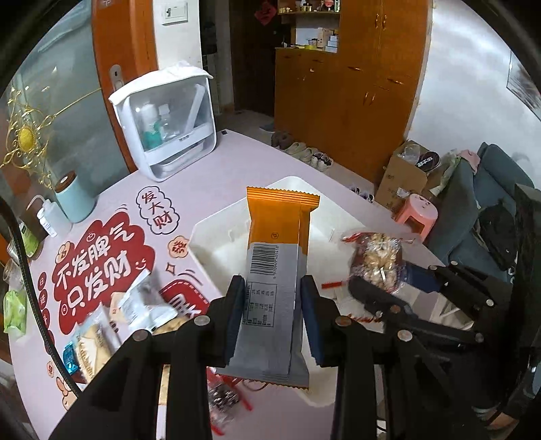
Q1. Which lies at a shorter distance from the camera: the spot at pixel (x=122, y=141) or the spot at pixel (x=302, y=143)?
A1. Should be the spot at pixel (x=122, y=141).

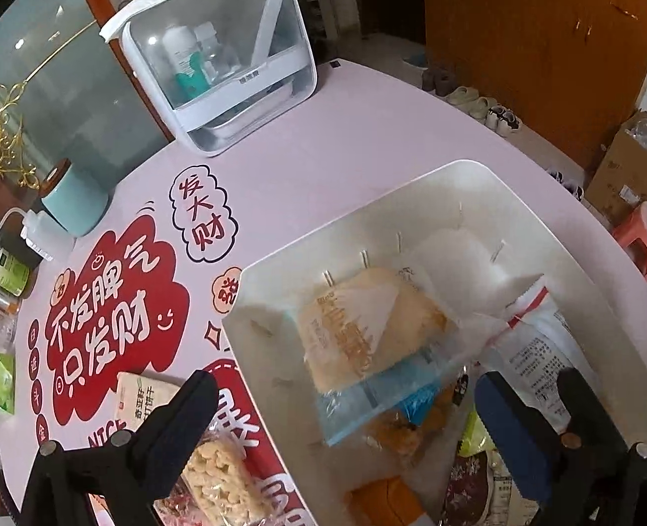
Q2. Which lies at a shorter distance from the camera: the spot at pixel (x=562, y=163) or the spot at pixel (x=431, y=33)?
A2. Should be the spot at pixel (x=562, y=163).

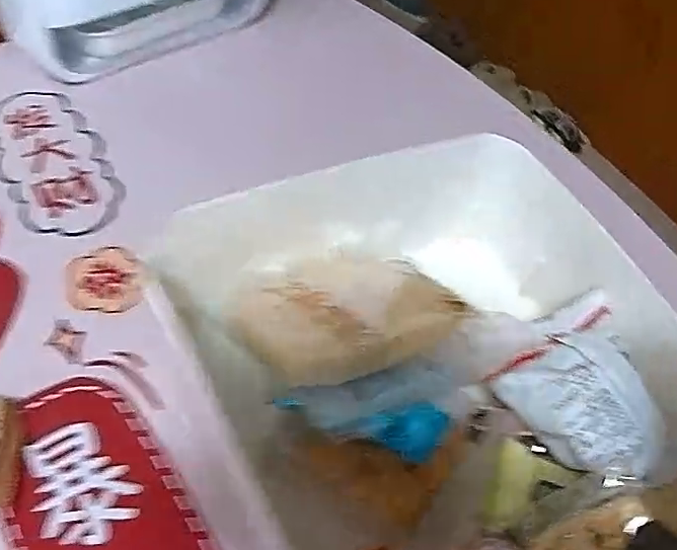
Q3. Which lies at a shorter distance from the camera: the spot at pixel (x=22, y=34) or the spot at pixel (x=528, y=42)?
A3. Should be the spot at pixel (x=22, y=34).

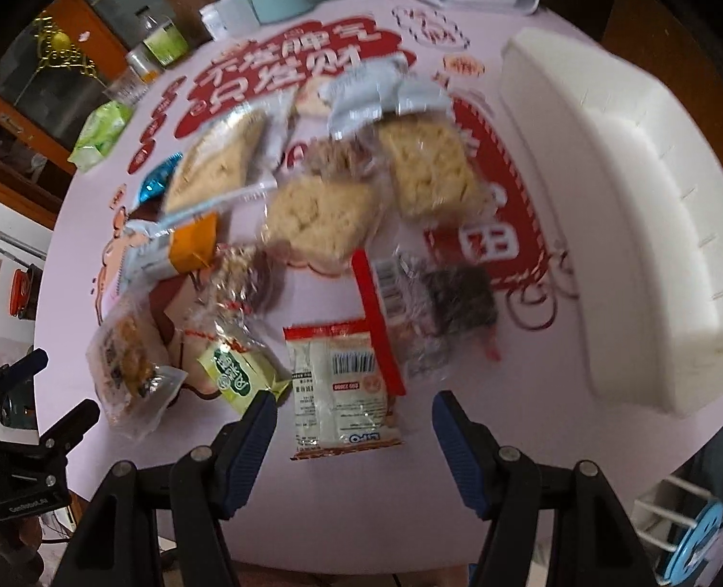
Q4. Which lies at a shorter distance from the camera: the spot at pixel (x=111, y=299) or the spot at pixel (x=366, y=497)?
A4. Should be the spot at pixel (x=366, y=497).

